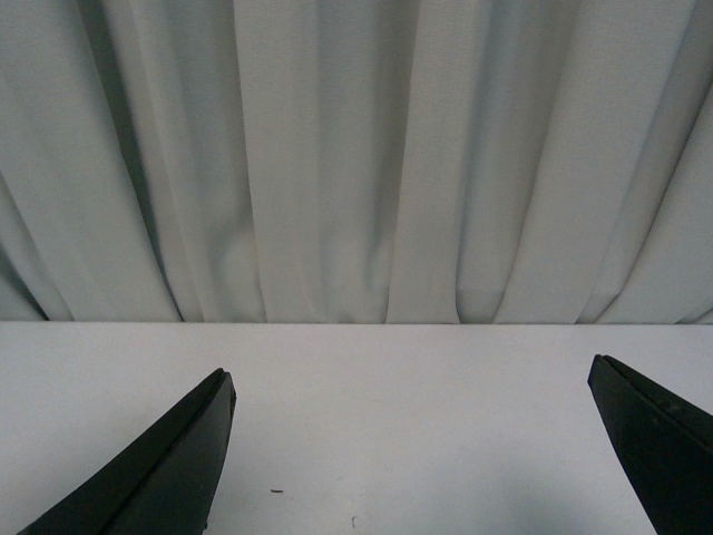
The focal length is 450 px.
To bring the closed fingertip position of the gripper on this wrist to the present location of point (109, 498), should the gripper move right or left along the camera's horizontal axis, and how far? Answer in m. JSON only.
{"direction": "left", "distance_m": 0.044}

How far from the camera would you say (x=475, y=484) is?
1.176 ft

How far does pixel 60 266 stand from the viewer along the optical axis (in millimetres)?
479

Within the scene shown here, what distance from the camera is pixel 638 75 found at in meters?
0.337

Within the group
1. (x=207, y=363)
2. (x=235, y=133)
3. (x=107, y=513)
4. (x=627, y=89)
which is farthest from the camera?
(x=207, y=363)

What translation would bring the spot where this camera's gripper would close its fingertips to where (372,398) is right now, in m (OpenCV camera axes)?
(0.008, 0.102, 0.339)

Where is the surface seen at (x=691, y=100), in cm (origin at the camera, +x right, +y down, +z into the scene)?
(28.4, -14.6, 37.3)

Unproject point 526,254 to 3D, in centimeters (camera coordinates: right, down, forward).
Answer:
(17.3, -1.9, 45.2)

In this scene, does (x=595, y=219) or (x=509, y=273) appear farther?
(x=509, y=273)

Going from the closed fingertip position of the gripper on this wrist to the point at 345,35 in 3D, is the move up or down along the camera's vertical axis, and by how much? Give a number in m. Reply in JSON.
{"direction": "up", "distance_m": 0.203}

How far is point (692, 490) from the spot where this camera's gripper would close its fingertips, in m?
0.057

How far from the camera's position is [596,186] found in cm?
39.5

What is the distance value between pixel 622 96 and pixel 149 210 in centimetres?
44.3

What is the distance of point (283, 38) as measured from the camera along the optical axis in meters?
0.327

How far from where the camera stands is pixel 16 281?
0.508m

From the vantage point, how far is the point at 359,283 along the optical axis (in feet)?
1.616

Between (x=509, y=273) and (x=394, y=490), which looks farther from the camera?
(x=509, y=273)

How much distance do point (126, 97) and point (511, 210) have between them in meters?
0.380

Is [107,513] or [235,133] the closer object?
[107,513]

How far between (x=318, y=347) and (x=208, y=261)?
152 mm

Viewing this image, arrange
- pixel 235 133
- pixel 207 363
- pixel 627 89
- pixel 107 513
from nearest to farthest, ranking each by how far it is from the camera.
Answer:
pixel 107 513 → pixel 627 89 → pixel 235 133 → pixel 207 363

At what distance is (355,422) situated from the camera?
1.358ft

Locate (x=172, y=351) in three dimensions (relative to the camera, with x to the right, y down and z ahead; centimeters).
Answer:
(-20.8, 8.9, 49.7)

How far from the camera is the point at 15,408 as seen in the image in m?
0.430

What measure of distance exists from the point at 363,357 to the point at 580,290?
0.816ft

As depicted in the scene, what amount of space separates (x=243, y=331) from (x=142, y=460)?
468 millimetres

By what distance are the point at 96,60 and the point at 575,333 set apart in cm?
56.4
